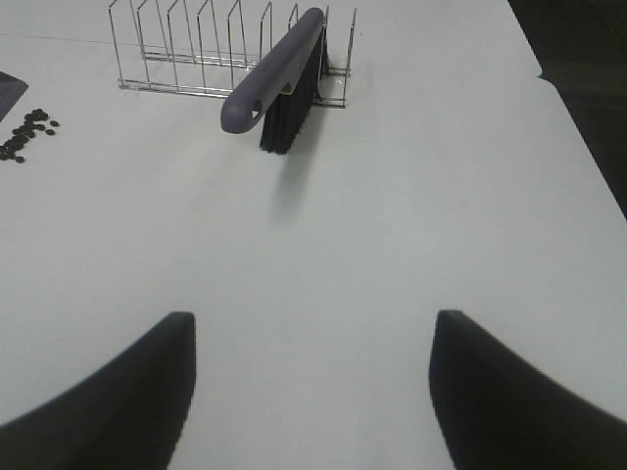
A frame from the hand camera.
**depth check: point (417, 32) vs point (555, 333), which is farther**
point (417, 32)

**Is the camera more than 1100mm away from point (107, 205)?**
no

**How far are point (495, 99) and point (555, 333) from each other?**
370mm

